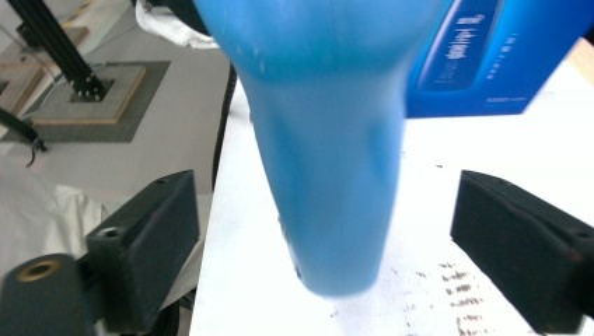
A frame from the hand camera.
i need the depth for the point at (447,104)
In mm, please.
376 mm or so.
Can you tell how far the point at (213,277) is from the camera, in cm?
Maybe 28.3 cm.
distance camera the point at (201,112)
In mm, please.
Roughly 1393 mm from the viewpoint.
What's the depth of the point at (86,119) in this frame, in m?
The point at (86,119) sits about 1.382 m away.
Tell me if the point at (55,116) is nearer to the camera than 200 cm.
Yes
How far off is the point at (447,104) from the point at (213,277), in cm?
Roughly 33.4 cm in a straight line.
